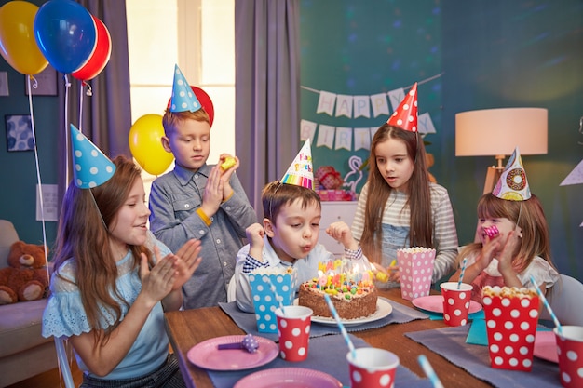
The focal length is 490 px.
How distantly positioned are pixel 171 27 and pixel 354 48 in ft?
5.71

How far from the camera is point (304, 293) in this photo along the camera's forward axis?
1.46 metres

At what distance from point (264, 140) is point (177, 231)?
2301mm

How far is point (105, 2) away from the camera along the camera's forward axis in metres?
3.92

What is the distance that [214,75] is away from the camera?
4.50 meters

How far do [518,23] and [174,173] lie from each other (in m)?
3.27

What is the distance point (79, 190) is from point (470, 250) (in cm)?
150

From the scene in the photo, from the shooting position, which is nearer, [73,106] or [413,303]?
[413,303]

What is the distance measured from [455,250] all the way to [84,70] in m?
2.26

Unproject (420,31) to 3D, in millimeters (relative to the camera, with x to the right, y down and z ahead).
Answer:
(1290, -1629, 4867)

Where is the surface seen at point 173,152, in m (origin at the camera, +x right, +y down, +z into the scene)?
(-0.53, -0.19, 2.21)

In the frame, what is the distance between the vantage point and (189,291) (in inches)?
87.2

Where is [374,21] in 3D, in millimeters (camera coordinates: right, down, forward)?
(822, -1699, 4801)

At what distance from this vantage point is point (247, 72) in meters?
4.28

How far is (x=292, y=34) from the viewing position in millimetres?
4312

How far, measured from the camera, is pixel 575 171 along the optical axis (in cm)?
241

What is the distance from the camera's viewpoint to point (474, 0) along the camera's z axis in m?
4.47

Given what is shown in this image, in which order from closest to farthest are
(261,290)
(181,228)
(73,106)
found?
(261,290) → (181,228) → (73,106)

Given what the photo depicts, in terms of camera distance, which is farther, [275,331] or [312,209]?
[312,209]

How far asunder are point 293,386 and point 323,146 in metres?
3.86

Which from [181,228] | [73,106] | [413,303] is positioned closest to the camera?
[413,303]

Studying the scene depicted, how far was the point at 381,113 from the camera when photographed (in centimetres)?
480
